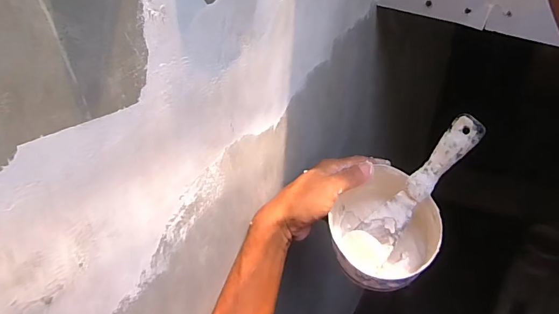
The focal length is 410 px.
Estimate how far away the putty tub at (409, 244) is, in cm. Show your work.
Endpoints: (348, 277), (429, 196)
Real size ≈ 12.5 cm
Apparent size = sqrt((429 - 348)^2 + (277 - 196)^2) = 115 px
Depth = focal length * real size / apparent size = 410 * 12.5 / 115 = 44.6 cm
